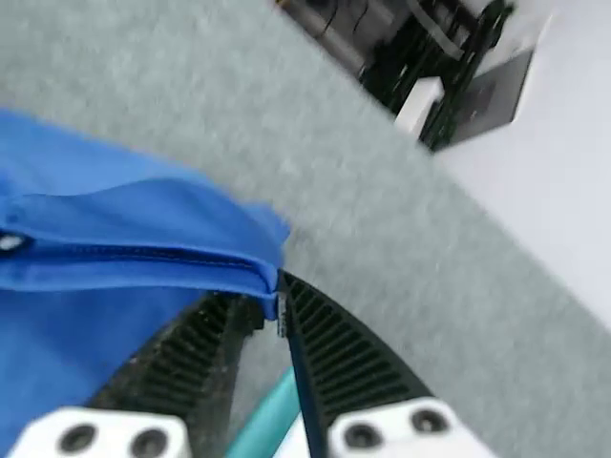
Which sits further from the lens, the point at (269, 201) or the point at (448, 44)?
Answer:
the point at (448, 44)
Tell me by how much the point at (361, 218) is farther from the camera than the point at (39, 26).
Answer:
8.3 centimetres
Check: the point at (446, 382) nearer than 20 centimetres to camera?
Answer:
no
If you measured straight from the point at (421, 324) to the point at (446, 382) with a ruler, what would you get?
Answer:
5.4 centimetres
Compute the depth of the point at (465, 388) in camera coordinates.
Answer:
38.5 centimetres
depth of the point at (421, 324)
Answer:
37.5 centimetres
